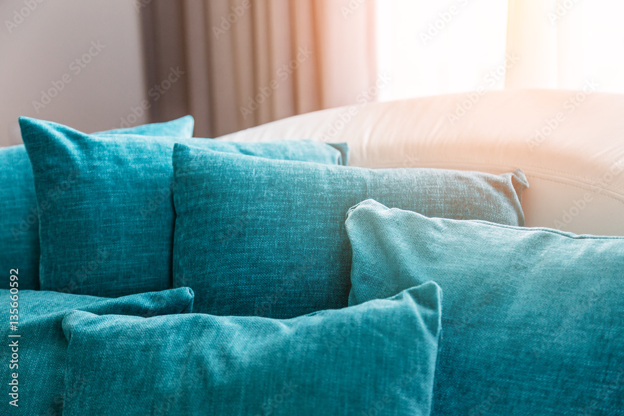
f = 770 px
<question>From pixel (x=108, y=284), how far is the dark teal pillow at pixel (x=301, y=224)?
(A) 578 mm (B) 278 mm</question>
<answer>B</answer>
<question>Depth reading at the dark teal pillow at pixel (x=301, y=224)?
(A) 984 mm (B) 128 mm (C) 253 mm (D) 499 mm</question>
<answer>A</answer>
<question>Please tell me the depth of pixel (x=108, y=284) as seen from the camera.
(A) 1041 mm (B) 2066 mm</question>
<answer>A</answer>
<question>What distance is there between pixel (x=184, y=352) and pixel (x=480, y=309)?
(A) 156 mm (B) 333 mm</question>
<answer>B</answer>
<question>depth from camera for pixel (x=488, y=264)
(A) 890 mm (B) 1729 mm</question>
<answer>A</answer>
